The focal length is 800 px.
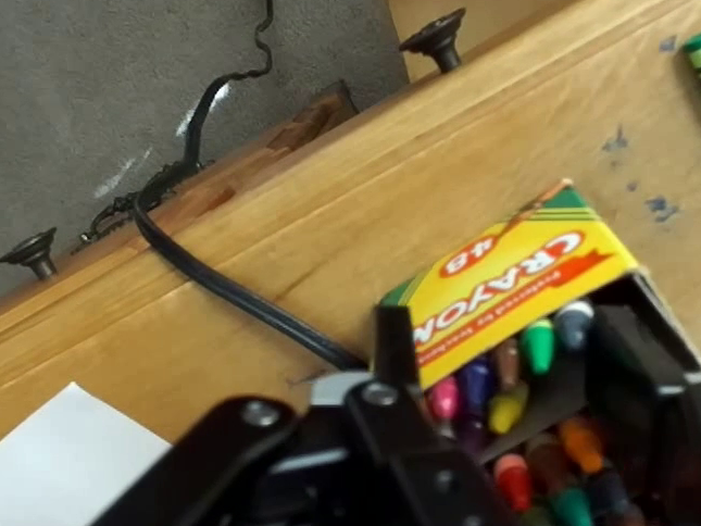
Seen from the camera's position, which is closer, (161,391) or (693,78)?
(693,78)

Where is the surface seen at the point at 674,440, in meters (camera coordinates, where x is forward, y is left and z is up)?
(0.122, -0.050, -0.027)

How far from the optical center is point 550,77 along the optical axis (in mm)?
243

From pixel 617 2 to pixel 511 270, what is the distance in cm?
9.0

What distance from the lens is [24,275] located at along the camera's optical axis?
1.108 meters

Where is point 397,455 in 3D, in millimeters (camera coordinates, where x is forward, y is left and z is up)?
(102, -6, -25)

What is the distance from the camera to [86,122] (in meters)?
1.033

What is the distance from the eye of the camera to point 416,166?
25.3 centimetres

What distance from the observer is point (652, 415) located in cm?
13.2

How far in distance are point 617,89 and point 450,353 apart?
106 millimetres

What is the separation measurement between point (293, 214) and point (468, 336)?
9.1 centimetres

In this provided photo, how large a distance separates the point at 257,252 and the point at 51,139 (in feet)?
2.859

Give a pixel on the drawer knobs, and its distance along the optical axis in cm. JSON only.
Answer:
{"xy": [436, 41], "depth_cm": 32.2}

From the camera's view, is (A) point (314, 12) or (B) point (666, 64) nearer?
(B) point (666, 64)

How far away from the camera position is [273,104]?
1.005 meters

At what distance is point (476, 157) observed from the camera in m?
0.251

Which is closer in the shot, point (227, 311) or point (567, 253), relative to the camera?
point (567, 253)

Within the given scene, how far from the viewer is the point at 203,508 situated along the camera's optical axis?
0.097m

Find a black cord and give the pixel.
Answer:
(242, 297)
